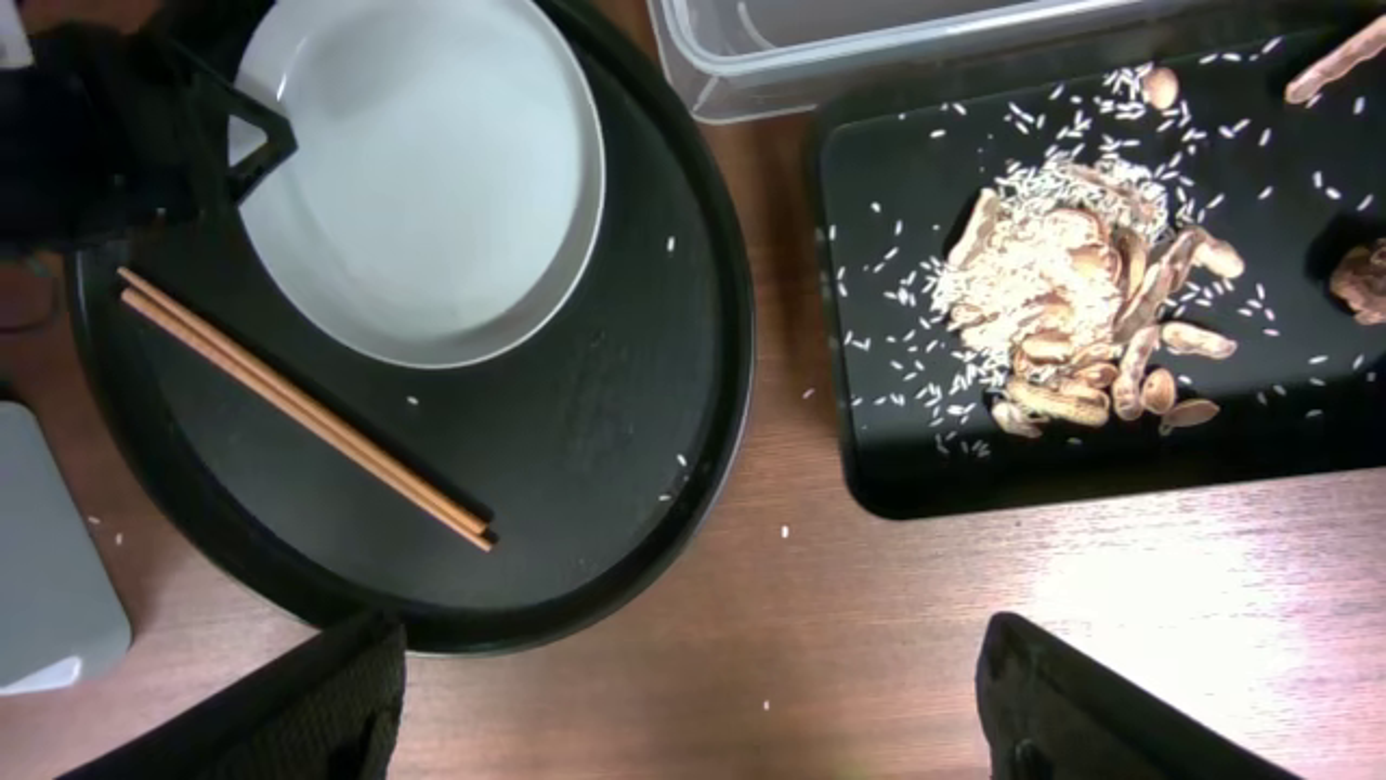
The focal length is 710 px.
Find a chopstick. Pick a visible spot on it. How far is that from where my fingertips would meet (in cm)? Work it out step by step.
Where the fingertips would meet: at (685, 647), depth: about 9.5 cm
Chopstick: at (161, 310), depth: about 38.3 cm
Ahead = object depth - fingertip depth = 38.3 - 9.5 = 28.8 cm
Right of the fingertips: about -28.9 cm
Down from the fingertips: about -7.8 cm
Total distance = sqrt(ahead^2 + right^2 + down^2) = sqrt(28.8^2 + (-28.9)^2 + (-7.8)^2) = 41.5 cm
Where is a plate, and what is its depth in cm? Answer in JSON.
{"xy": [425, 217], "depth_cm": 35.3}
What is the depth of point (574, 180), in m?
0.338
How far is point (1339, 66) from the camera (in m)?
0.284
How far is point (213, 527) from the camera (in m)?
0.405
